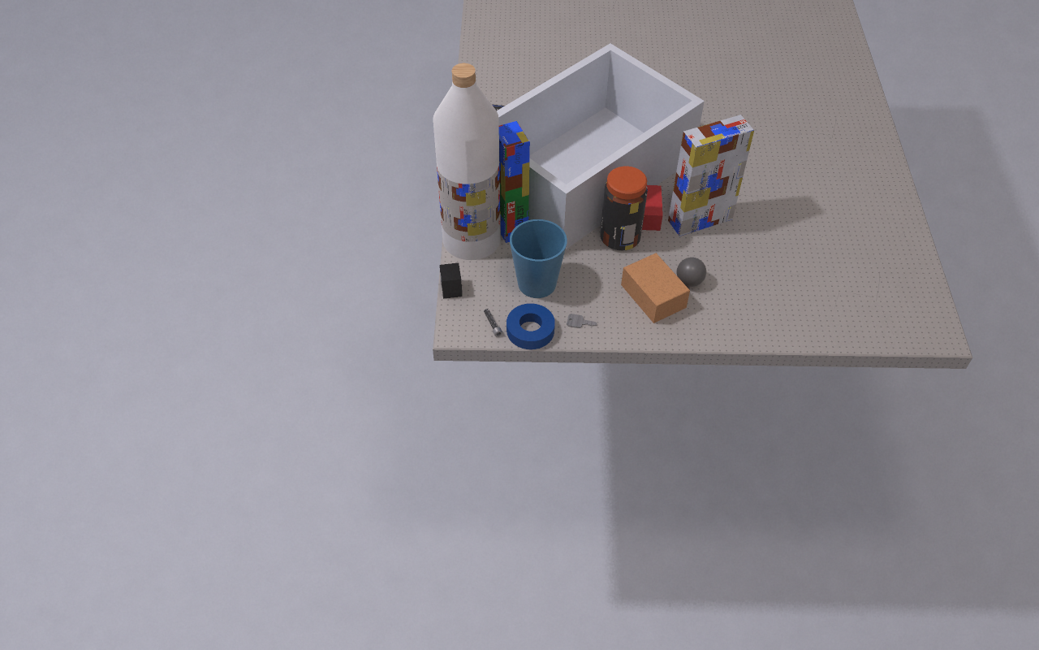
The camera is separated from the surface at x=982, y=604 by 1.9 meters.
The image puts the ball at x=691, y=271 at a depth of 1.4 meters.
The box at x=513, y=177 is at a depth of 1.4 meters.
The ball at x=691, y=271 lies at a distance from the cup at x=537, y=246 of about 0.2 meters.
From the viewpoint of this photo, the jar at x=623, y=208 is 1.4 meters away.
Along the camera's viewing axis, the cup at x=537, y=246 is 1.4 meters out.
